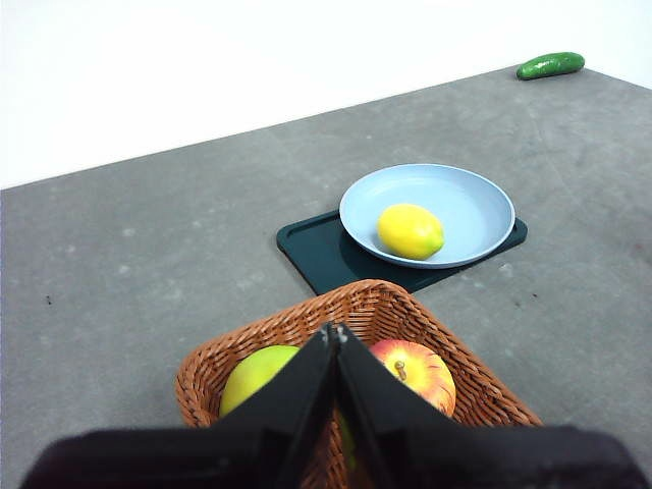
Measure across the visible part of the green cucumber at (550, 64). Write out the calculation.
Actual span ≈ 15.2 cm
Endpoints: (516, 70), (584, 59)
Apparent span = √((584 − 516)² + (70 − 59)²) = 69 px
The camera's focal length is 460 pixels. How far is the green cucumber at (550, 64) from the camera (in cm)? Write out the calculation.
Depth = focal length × actual span ÷ apparent span = 460 × 15.2 ÷ 69 = 101.3 cm
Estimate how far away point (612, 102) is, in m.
0.862
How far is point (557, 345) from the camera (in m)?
0.422
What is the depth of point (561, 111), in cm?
83.3
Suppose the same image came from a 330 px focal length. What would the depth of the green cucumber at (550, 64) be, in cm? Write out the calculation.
Depth = focal length × actual span ÷ apparent span = 330 × 15.2 ÷ 69 = 72.7 cm
